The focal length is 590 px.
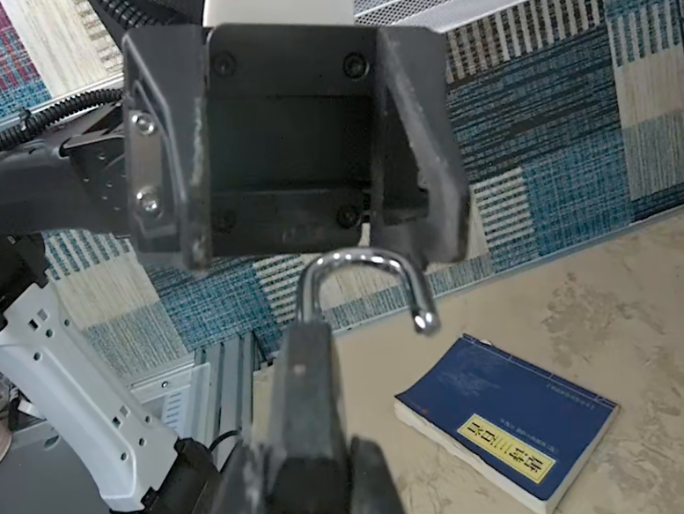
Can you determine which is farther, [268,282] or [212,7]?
[268,282]

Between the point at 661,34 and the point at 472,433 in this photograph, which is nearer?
the point at 472,433

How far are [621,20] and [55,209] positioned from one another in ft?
2.28

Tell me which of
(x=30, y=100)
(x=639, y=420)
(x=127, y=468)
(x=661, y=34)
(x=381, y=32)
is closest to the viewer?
(x=381, y=32)

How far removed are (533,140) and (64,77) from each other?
60.3cm

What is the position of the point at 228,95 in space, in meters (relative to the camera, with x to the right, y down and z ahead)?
(-0.035, -0.046, 0.173)

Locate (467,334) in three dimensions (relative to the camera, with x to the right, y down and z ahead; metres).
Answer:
(0.150, 0.081, 0.766)

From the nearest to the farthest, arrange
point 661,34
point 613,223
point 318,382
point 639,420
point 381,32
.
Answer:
point 318,382, point 381,32, point 639,420, point 661,34, point 613,223

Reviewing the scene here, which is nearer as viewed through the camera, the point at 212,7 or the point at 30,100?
the point at 212,7

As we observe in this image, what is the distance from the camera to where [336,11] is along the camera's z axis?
17.5 centimetres

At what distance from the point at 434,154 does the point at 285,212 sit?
7.3 centimetres

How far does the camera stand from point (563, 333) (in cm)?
72.0

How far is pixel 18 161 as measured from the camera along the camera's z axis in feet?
1.11

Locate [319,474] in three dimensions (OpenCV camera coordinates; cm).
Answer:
(-0.4, 2.7, 8.7)

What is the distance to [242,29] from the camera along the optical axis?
0.17m

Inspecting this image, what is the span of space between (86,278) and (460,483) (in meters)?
0.54

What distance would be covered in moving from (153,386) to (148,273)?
0.16 meters

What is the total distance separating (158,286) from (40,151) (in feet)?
1.75

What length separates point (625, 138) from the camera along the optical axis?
81.6cm

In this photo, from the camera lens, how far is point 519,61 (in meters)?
0.74

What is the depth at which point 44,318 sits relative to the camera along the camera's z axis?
47.9cm

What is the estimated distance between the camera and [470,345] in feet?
2.43

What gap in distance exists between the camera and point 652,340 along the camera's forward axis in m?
0.68
